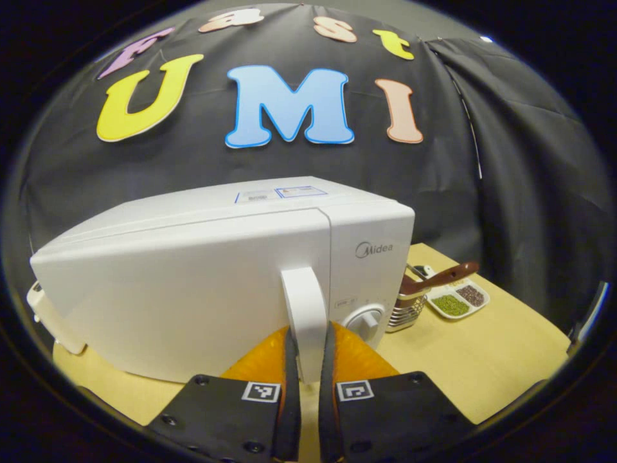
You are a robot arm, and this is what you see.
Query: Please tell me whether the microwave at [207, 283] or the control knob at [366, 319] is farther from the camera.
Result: control knob
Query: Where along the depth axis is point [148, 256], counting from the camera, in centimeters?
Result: 10.3
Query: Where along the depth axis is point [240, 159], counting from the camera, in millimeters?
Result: 478
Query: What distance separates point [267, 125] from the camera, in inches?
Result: 18.7
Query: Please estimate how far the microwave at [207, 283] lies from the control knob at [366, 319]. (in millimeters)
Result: 134
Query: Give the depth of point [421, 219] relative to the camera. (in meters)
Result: 0.654
